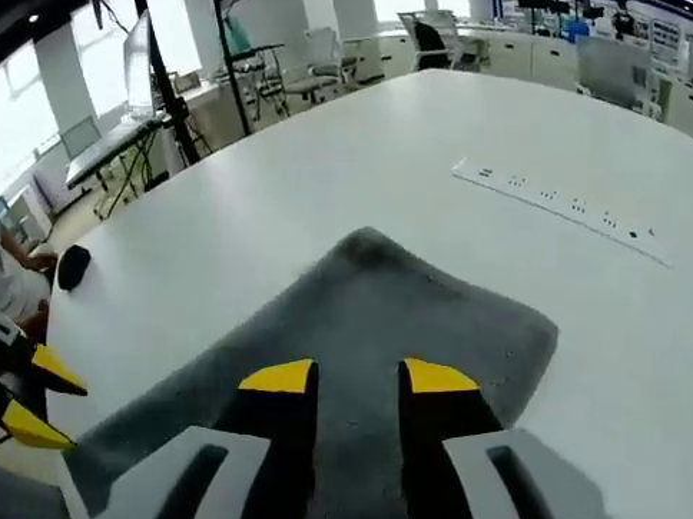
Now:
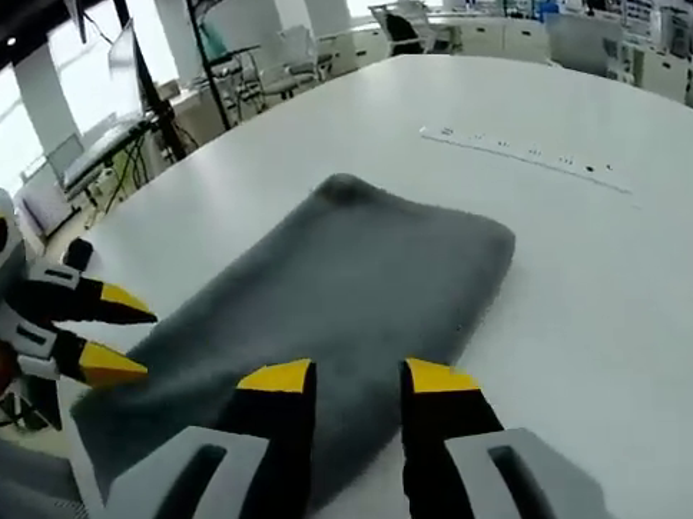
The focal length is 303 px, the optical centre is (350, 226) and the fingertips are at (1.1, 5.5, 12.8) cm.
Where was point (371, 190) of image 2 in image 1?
[401, 254]
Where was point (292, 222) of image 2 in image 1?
[307, 286]
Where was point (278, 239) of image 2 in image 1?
[290, 306]
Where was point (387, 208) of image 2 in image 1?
[417, 278]
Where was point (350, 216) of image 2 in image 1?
[374, 284]
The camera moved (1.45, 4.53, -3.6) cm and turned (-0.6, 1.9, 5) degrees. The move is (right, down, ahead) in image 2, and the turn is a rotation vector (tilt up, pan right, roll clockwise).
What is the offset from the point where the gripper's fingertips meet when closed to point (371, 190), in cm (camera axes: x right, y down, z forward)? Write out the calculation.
Match in image 1: (401, 254)
Lens distortion: small
Corrected for the turn = (401, 254) rotated by (0.6, -1.9, -5) degrees = (393, 247)
Shift in y = 247 - 190 = 57 px
Pixels from centre = 247 - 226 = 21 px
Depth = (focal length * move down - pixels from centre * move ahead) / shift = (303 * 4.53 - 21 * (-3.6)) / 57 = (1372.59 - (-75.6)) / 57 = 1448.19 / 57 = 25.4 cm
Right of the camera = (x - centre x) * depth / focal length = (371 - 350) * 25.4 / 303 = 1.8 cm
Down from the camera = (y - centre y) * depth / focal length = (190 - 226) * 25.4 / 303 = -3.0 cm
From the fingertips = (right, down, depth) - fingertips = (1.8, -3.0, 25.4) - (1.1, 5.5, 12.8) = (0.7, -8.5, 12.6) cm
Between the fingers? no
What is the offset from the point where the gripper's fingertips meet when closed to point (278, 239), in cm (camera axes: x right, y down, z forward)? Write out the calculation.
Match in image 1: (290, 306)
Lens distortion: small
Corrected for the turn = (290, 306) rotated by (0.6, -1.9, -5) degrees = (287, 309)
Shift in y = 309 - 239 = 70 px
Pixels from centre = 309 - 226 = 83 px
Depth = (focal length * move down - pixels from centre * move ahead) / shift = (303 * 4.53 - 83 * (-3.6)) / 70 = (1372.59 - (-298.8)) / 70 = 1671.39 / 70 = 23.9 cm
Right of the camera = (x - centre x) * depth / focal length = (278 - 350) * 23.9 / 303 = -5.7 cm
Down from the camera = (y - centre y) * depth / focal length = (239 - 226) * 23.9 / 303 = 1.0 cm
From the fingertips = (right, down, depth) - fingertips = (-5.7, 1.0, 23.9) - (1.1, 5.5, 12.8) = (-6.8, -4.5, 11.1) cm
Between the fingers? no
